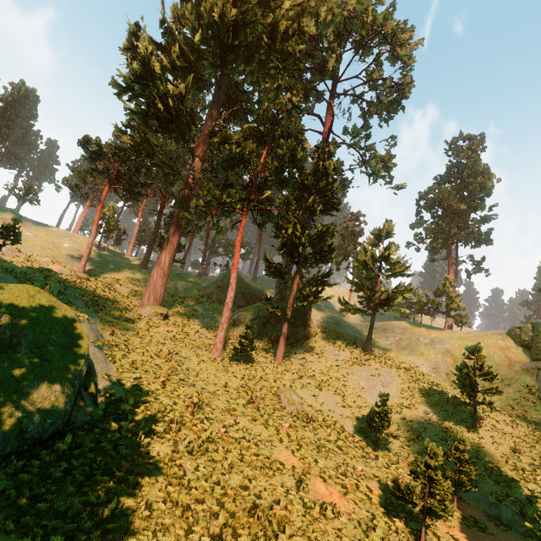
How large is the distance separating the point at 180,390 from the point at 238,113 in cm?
3563

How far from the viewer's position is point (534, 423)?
22375 mm

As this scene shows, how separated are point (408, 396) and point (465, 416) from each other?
13.5ft

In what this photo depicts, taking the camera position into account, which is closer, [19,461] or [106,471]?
[19,461]

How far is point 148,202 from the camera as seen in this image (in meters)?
78.8

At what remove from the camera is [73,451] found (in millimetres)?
8992

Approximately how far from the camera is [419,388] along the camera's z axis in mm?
25328

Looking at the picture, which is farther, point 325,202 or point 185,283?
point 185,283

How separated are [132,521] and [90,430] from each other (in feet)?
12.4

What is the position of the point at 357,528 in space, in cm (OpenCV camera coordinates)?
(305, 901, 944)

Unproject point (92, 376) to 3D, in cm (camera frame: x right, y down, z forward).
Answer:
(-780, 465, 1185)

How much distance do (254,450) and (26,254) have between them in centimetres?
3226

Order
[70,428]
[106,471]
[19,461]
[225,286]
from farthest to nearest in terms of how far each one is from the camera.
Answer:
[225,286] > [70,428] > [106,471] > [19,461]

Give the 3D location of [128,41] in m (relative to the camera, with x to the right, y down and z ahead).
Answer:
(-11.58, -18.60, 22.00)

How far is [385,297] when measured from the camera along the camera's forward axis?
95.2 ft

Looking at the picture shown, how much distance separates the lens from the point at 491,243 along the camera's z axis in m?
51.3

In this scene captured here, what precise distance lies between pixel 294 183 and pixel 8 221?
3759 cm

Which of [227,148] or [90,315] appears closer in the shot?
[90,315]

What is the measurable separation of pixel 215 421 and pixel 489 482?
15.7 meters

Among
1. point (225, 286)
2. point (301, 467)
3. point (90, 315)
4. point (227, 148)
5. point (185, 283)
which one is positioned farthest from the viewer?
point (185, 283)

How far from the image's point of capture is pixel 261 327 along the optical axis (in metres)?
31.3

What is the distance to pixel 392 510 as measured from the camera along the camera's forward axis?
11.6 m

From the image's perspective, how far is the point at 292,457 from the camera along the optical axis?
41.7ft
